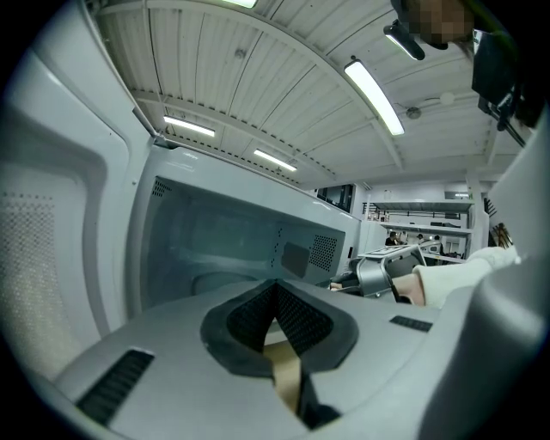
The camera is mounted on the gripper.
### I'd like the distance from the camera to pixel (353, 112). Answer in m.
1.57 meters.

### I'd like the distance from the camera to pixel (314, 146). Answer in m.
2.85 meters.

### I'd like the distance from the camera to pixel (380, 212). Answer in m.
2.51 meters.

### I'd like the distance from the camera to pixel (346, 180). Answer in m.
3.69 meters.

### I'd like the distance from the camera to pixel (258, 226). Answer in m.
0.42 meters.

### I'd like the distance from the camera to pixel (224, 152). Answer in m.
3.92 meters.

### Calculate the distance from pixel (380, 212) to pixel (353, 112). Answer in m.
About 2.18 meters, straight-line.

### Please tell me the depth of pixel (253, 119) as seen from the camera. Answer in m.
Somewhere near 2.37 meters.

